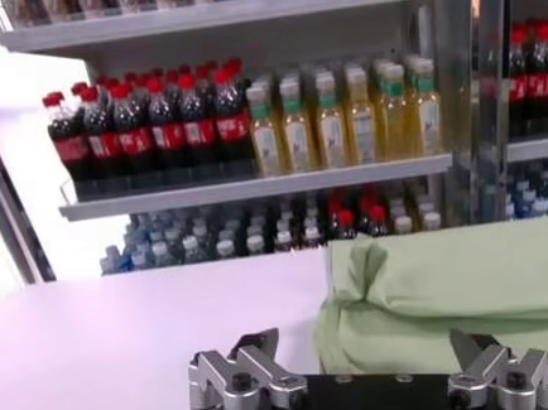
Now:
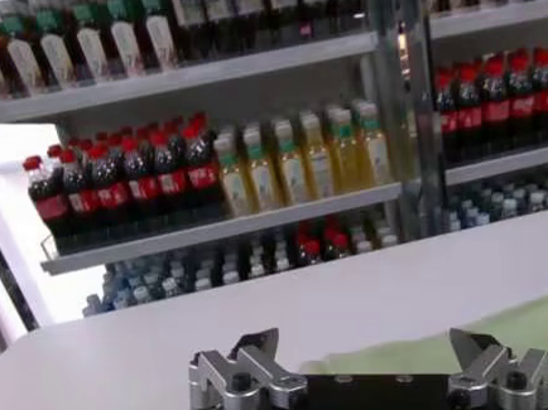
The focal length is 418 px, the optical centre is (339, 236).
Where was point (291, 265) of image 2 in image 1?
[320, 235]
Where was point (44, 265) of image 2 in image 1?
[63, 210]
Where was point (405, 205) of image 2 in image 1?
[453, 180]
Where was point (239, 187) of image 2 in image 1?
[270, 143]
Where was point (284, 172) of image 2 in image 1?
[322, 131]
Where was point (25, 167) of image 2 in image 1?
[45, 102]
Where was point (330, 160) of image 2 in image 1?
[374, 122]
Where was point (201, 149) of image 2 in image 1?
[232, 97]
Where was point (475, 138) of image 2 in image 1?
[545, 109]
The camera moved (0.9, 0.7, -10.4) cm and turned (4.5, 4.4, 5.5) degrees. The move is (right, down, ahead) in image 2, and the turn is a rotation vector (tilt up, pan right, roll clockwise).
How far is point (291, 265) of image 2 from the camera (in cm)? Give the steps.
Match in image 1: (320, 235)
Lens distortion: small
With the camera's turn undone = (320, 235) rotated by (-4.5, -4.4, -5.5) degrees = (289, 271)
Parallax in y = 271 - 265 = 6 px, too small to triangulate
Depth by eye ~ 110.8 cm
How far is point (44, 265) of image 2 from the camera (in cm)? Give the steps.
Match in image 1: (63, 210)
Lens distortion: small
With the camera's turn undone = (63, 210) rotated by (-4.5, -4.4, -5.5) degrees = (14, 272)
Parallax in x = 14 - 44 = -30 px
Pixels from centre = 14 - 339 = -325 px
Depth = (focal length * move right - pixels from centre * move ahead) / parallax = (418 * 0.9 - (-325) * (-10.4)) / (-30) = (376.2 - 3380) / (-30) = -3003.8 / (-30) = 100.1 cm
